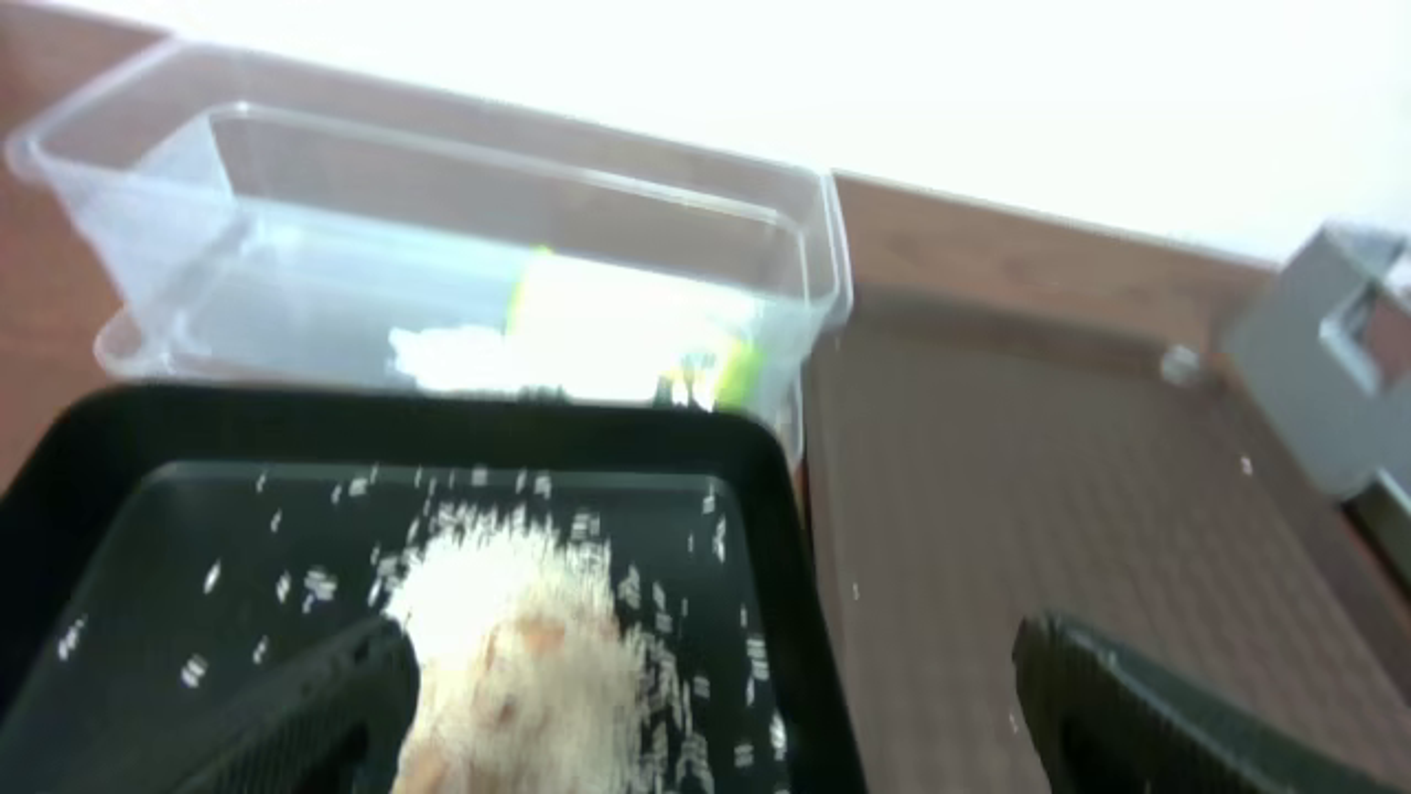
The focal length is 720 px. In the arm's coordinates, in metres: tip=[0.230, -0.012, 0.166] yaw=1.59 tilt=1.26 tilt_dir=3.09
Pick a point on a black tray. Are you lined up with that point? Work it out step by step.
Black tray: at (168, 466)
Spot straight below the gripper: below the picture
Error right in the picture ≈ -0.186 m
Error up in the picture ≈ 0.142 m
Picture right, in the arm's axes = (cos(yaw), sin(yaw)) = (cos(1.59), sin(1.59)) = (-0.019, 1.000)
Picture up, in the arm's axes = (-sin(yaw), cos(yaw)) = (-1.000, -0.019)
Move = error right × picture right + error up × picture up = -0.186 × (-0.019, 1.000) + 0.142 × (-1.000, -0.019) = (-0.138, -0.189) m
Goal = tip + move = (0.230, -0.012) + (-0.138, -0.189) = (0.092, -0.201) m
Distance to move = √((-0.138)² + (-0.189)²) = 0.234 m
Lined up (within 0.02 m)? 0.234 ≥ 0.02, so no
